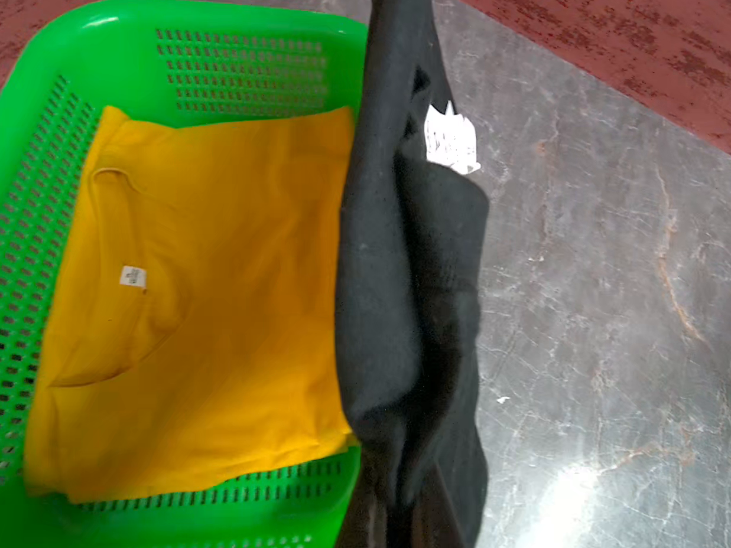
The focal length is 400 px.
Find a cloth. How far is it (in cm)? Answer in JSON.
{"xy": [187, 388], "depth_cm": 26.8}
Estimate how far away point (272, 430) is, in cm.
26.8
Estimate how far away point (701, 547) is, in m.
0.286
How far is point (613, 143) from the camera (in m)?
0.443
